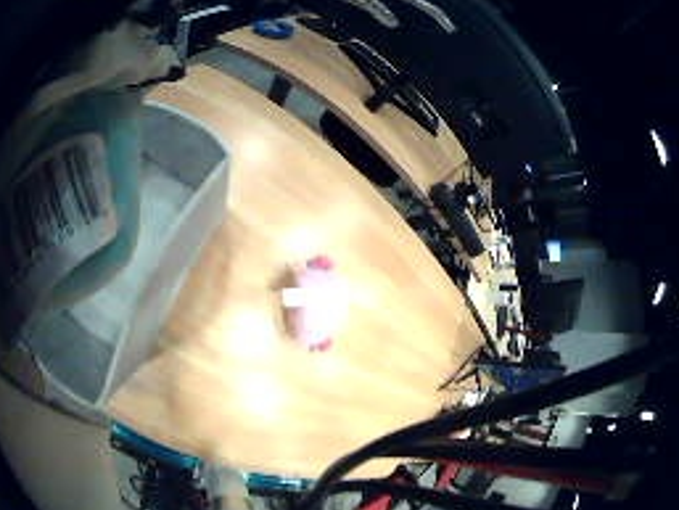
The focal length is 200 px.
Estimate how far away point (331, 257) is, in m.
0.423
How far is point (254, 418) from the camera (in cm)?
33.2
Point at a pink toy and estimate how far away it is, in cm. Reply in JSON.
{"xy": [313, 302], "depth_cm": 30.8}
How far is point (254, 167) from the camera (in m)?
0.350
